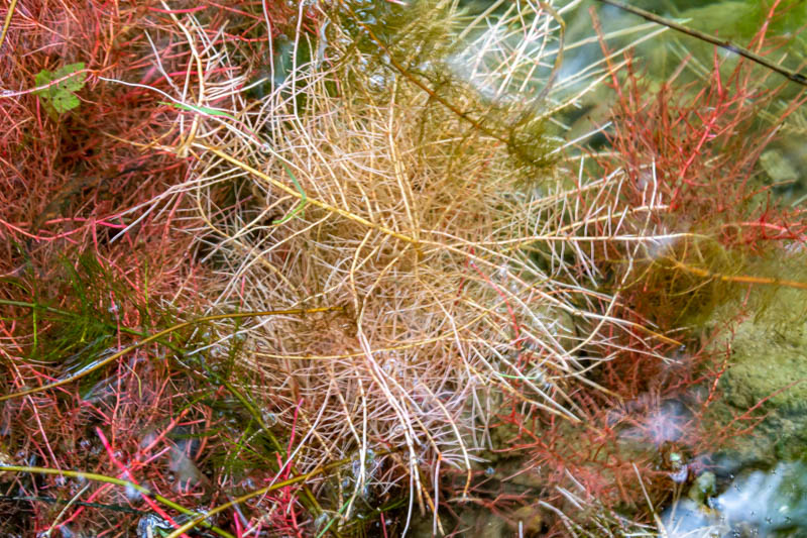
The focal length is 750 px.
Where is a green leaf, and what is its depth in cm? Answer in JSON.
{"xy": [62, 88], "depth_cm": 39.0}
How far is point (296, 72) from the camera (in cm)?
40.0
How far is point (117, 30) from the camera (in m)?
0.398
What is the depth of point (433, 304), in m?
0.378
